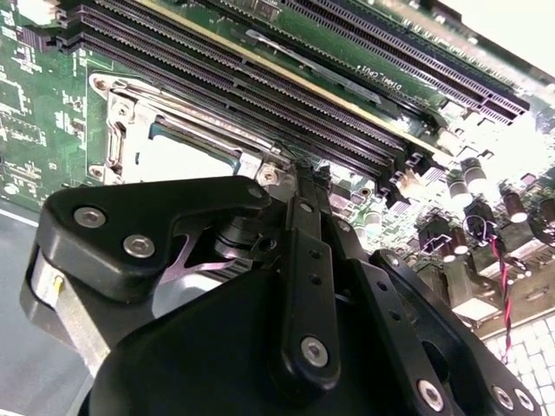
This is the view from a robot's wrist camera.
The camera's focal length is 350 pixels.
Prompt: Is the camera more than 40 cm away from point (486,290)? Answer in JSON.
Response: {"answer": false}

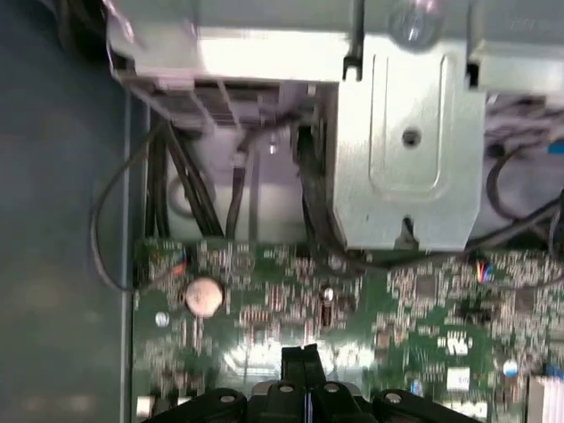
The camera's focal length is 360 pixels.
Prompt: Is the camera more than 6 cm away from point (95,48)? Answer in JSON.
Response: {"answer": true}

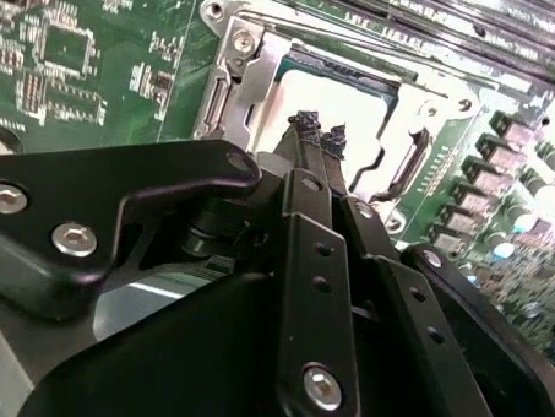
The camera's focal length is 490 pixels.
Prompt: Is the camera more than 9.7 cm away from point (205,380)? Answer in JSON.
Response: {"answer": false}

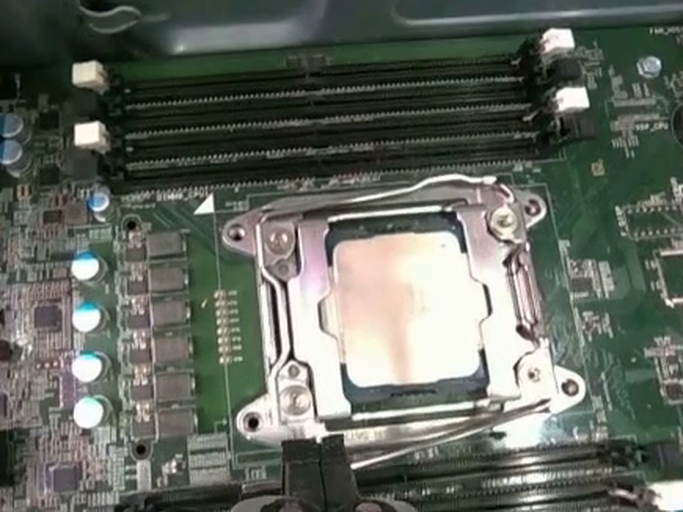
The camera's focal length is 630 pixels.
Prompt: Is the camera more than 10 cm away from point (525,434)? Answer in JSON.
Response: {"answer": true}

